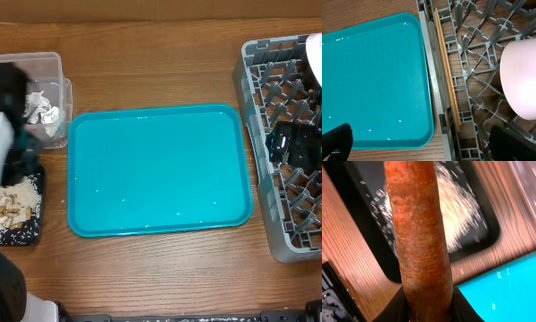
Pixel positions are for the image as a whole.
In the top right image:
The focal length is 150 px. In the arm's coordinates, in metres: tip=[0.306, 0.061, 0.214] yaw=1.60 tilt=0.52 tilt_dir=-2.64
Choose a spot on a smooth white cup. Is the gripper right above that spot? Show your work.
Smooth white cup: at (533, 78)
Spot straight below the gripper: (441, 106)
Gap right in the image ≈ 0.110 m
Gap up in the image ≈ 0.040 m
Image right, in the arm's axes = (cos(yaw), sin(yaw)) = (cos(1.60), sin(1.60)) = (-0.029, 1.000)
Image up, in the arm's axes = (-sin(yaw), cos(yaw)) = (-1.000, -0.029)
Move = gap right * image right + gap up * image up = 0.110 * (-0.029, 1.000) + 0.040 * (-1.000, -0.029) = (-0.043, 0.109) m
Goal = tip + move = (0.306, 0.061) + (-0.043, 0.109) = (0.263, 0.170) m
Distance to move = sqrt((-0.043)^2 + 0.109^2) = 0.117 m
Lined up (within 0.02 m)? 0.117 >= 0.02, so no
